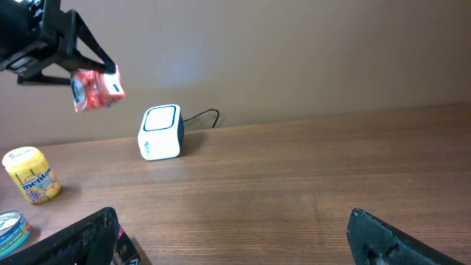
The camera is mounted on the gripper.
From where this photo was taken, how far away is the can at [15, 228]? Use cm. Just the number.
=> 35.4
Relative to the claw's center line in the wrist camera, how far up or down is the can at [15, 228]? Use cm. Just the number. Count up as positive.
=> -20.7
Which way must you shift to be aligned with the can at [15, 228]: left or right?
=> left
